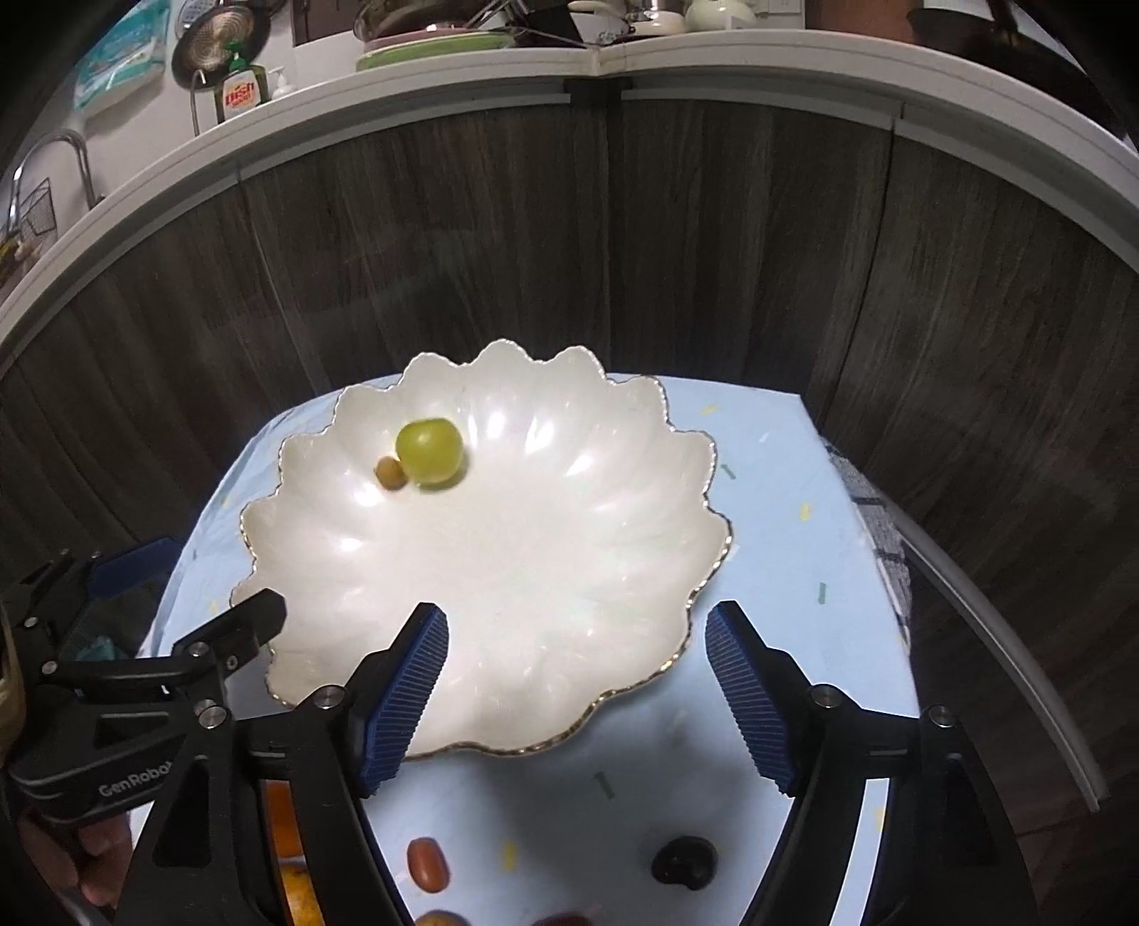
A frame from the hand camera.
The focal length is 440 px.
estimated width of the green round fruit seen at (428, 452)	4.5 cm
the checked cloth seen at (883, 540) distance from viewpoint	25.5 cm
viewer distance to the small tan fruit seen at (390, 471)	29.7 cm
the dark fruit seen at (683, 861) vs the cloth-covered table seen at (783, 498) nearer	the dark fruit
